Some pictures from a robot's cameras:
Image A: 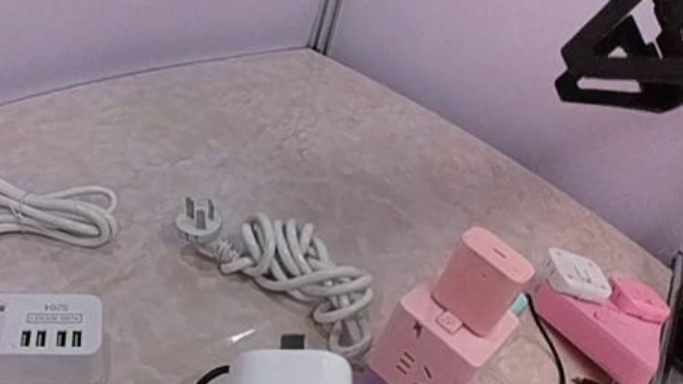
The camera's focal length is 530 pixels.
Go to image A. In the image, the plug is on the left.
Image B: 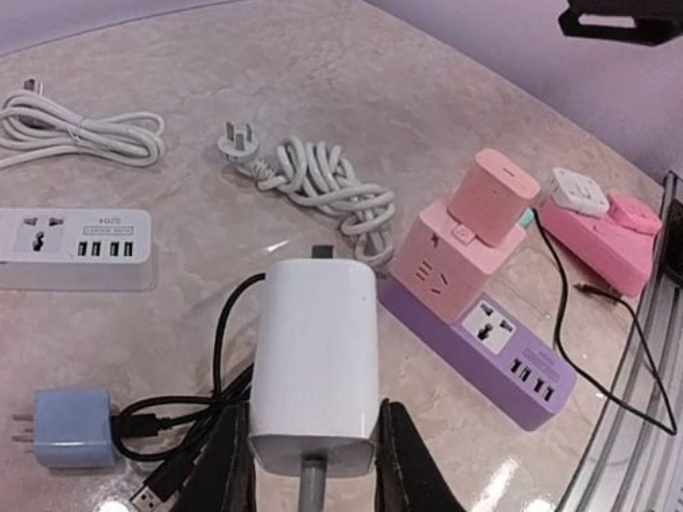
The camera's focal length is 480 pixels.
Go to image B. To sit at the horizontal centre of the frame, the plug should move right.
